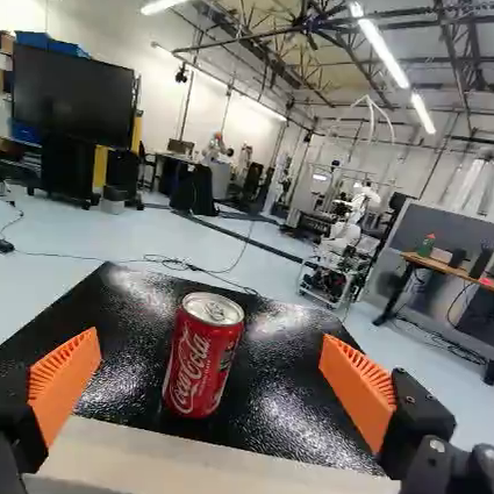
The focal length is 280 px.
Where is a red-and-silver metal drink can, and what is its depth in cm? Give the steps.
Position in the image: (202, 353)
Edges: (171, 349), (231, 362)
Apparent span = √((231 - 171)² + (362 - 349)²) = 61 px
Real span ≈ 6.0 cm
Distance = focal length · real span / apparent span = 280 · 6.0 / 61 = 27.5 cm
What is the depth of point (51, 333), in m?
0.333
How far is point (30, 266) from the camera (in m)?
2.088
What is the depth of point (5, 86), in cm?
377.0
